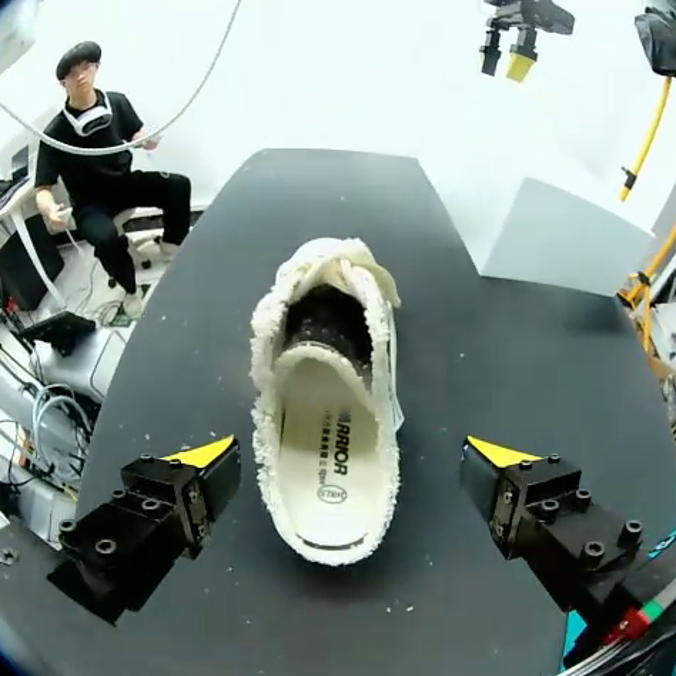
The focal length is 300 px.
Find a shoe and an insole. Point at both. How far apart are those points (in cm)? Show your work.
Shoe: at (328, 417), depth ≈ 19.1 cm
Insole: at (331, 478), depth ≈ 16.7 cm
Gap in the image plane ≈ 3.3 cm
Depth gap = 19.1 − 16.7 = 2.4 cm
Distance = √(gap in the image plane² + depth gap²) = √(3.3² + 2.4²) = 4.1 cm
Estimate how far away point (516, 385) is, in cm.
25.1
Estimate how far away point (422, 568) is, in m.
0.155
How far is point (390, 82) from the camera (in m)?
0.998
